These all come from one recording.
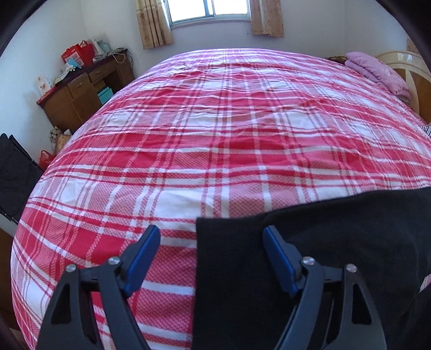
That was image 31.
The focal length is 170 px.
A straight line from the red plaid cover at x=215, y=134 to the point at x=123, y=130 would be 16 cm long.
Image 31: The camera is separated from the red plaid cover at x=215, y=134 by 22 cm.
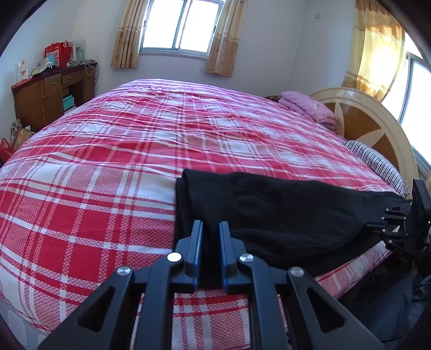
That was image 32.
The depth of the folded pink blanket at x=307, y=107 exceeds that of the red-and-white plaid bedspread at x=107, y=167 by 98 cm.
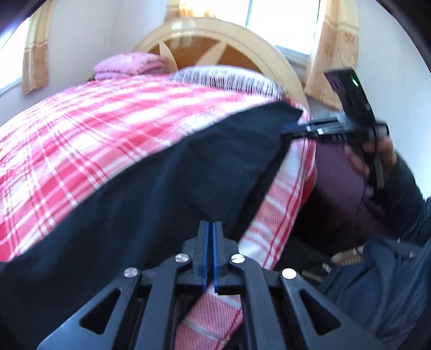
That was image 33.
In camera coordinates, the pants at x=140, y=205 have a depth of 16 cm.
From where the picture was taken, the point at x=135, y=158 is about 22 cm away.
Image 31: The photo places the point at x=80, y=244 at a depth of 12 cm.
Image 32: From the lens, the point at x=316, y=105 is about 113 cm away.
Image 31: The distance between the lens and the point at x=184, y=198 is 16 cm.
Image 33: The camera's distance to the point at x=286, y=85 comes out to 81 cm.
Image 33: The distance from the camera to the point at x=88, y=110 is 37 cm.
